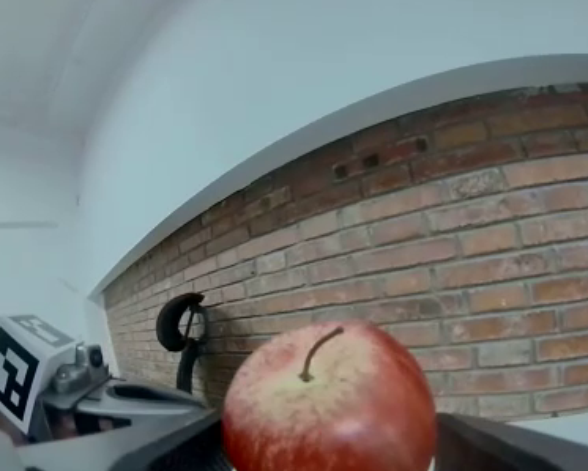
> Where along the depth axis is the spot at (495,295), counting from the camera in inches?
Approximately 13.2 inches.
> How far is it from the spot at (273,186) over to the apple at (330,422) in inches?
Approximately 26.2 inches.
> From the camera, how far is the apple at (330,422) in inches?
Approximately 1.9 inches.
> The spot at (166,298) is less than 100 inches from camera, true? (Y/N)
Y.
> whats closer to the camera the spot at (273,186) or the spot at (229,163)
The spot at (229,163).
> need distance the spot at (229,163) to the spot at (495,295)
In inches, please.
Approximately 25.5 inches.
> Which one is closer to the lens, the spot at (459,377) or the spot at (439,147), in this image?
The spot at (459,377).
